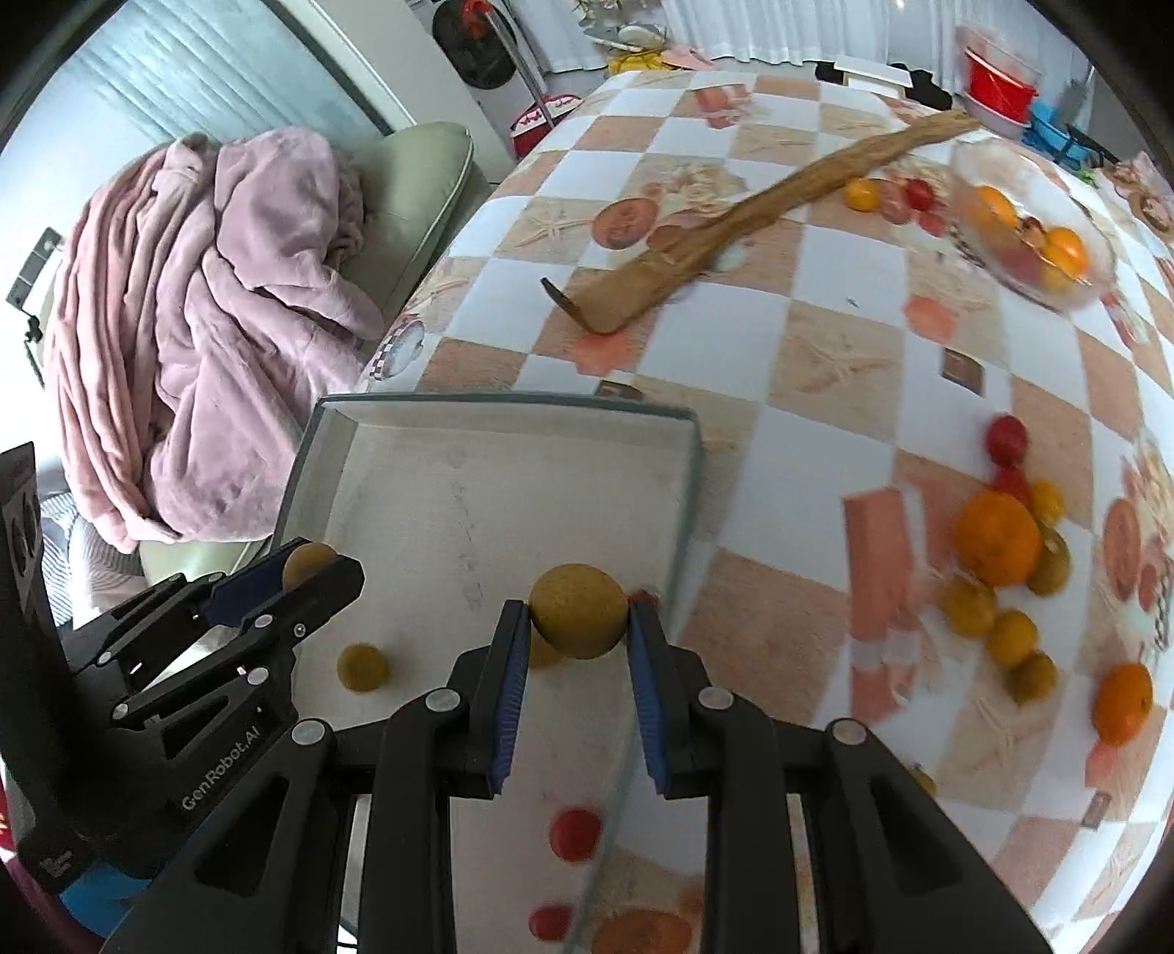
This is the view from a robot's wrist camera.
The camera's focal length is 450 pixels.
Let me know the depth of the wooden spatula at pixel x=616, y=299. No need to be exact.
22 centimeters
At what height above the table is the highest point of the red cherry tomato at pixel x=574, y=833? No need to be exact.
2 centimeters
